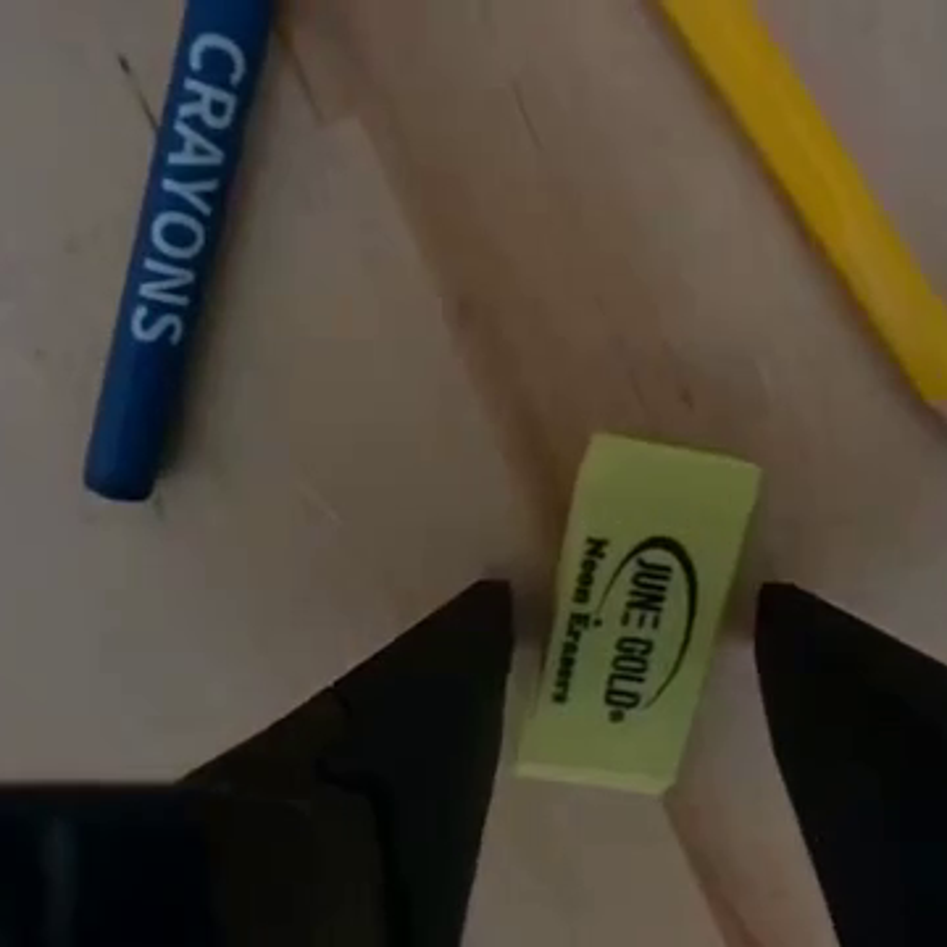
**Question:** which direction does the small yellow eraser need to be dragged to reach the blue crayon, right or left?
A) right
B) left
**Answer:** B) left

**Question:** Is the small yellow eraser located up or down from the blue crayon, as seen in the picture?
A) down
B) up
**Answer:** A) down

